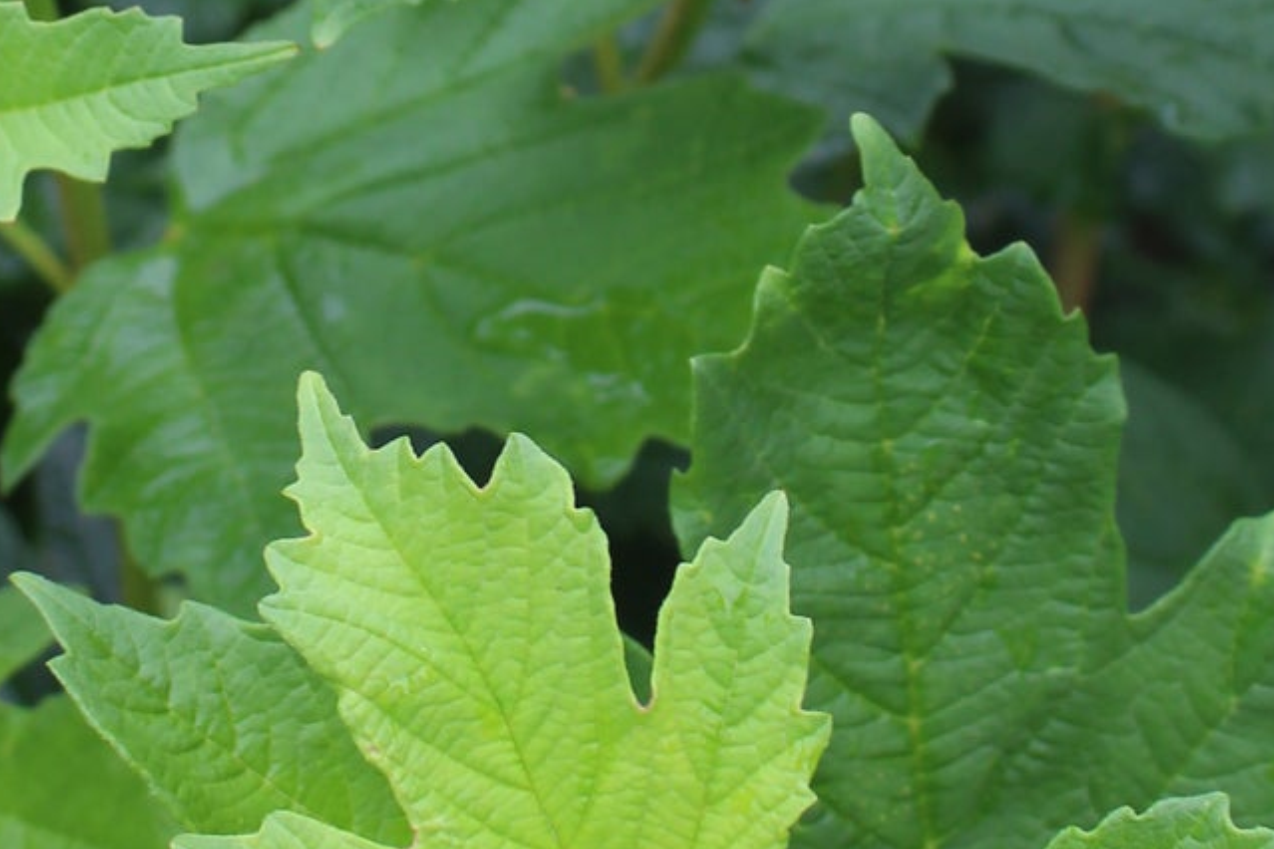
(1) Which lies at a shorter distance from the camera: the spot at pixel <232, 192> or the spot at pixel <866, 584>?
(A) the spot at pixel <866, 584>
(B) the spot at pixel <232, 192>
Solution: A
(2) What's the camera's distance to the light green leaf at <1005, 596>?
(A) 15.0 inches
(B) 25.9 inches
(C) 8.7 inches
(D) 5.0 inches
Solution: A
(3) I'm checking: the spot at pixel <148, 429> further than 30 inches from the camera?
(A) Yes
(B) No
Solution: B
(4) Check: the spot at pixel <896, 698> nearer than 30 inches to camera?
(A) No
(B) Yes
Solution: B
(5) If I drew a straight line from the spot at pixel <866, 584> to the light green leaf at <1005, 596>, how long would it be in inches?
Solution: 0.5 inches
